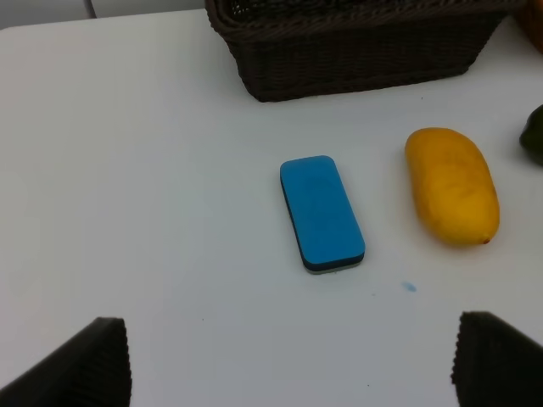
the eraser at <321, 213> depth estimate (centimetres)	41.7
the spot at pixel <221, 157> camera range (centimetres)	47.8
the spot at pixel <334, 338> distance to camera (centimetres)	37.1
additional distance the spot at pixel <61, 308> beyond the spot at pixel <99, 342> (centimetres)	29.6
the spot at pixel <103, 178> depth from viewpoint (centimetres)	46.9
